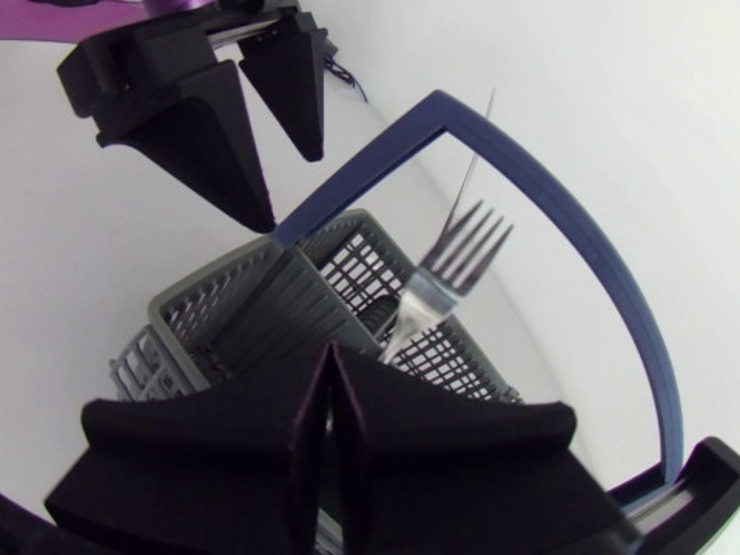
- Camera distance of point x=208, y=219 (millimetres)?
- 278 millimetres
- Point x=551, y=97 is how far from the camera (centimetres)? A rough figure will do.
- 58 centimetres
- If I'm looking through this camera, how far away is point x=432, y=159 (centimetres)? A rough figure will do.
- 76 centimetres
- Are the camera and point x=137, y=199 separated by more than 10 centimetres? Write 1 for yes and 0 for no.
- 1
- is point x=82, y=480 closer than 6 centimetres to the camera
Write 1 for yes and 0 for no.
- 1
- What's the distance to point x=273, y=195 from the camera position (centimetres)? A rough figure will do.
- 36 centimetres
